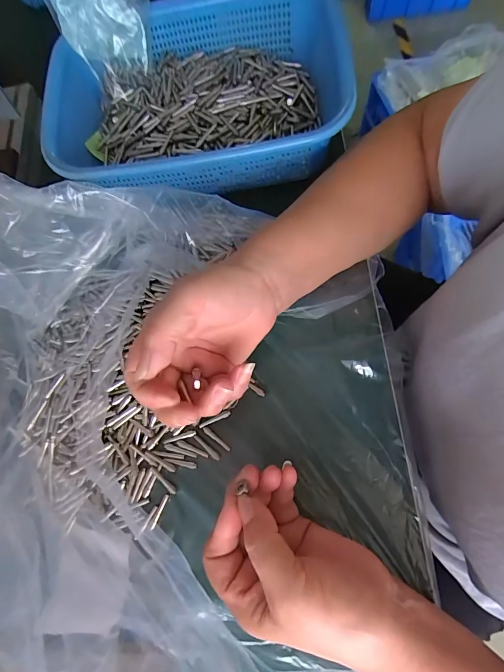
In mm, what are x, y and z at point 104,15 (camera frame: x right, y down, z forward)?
(-148, -318, 366)

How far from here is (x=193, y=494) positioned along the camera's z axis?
0.29 meters

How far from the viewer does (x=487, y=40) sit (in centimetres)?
112.4

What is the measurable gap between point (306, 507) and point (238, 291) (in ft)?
0.59

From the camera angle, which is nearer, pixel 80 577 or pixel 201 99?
pixel 80 577

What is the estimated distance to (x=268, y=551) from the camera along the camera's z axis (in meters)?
0.20

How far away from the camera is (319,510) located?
0.915ft

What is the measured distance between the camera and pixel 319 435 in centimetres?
29.6

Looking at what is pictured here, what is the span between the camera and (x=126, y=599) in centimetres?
26.2

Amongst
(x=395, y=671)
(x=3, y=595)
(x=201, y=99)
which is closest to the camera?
(x=395, y=671)

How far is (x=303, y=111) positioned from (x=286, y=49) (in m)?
0.10

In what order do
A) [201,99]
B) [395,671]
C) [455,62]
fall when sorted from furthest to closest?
[455,62]
[201,99]
[395,671]

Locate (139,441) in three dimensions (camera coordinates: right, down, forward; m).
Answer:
(-0.097, 0.092, 0.303)

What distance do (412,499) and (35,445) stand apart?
1.020 ft

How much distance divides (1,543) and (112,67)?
48.5cm

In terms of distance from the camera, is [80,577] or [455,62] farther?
[455,62]

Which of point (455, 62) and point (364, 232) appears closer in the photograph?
point (364, 232)

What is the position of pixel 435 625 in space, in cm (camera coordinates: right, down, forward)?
(11.1, 17.5, 21.3)

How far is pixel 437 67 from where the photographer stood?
3.806ft

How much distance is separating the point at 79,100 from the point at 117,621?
50.4 cm

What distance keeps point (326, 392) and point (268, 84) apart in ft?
1.09

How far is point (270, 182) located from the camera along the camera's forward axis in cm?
37.1

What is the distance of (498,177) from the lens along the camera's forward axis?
25.0 cm
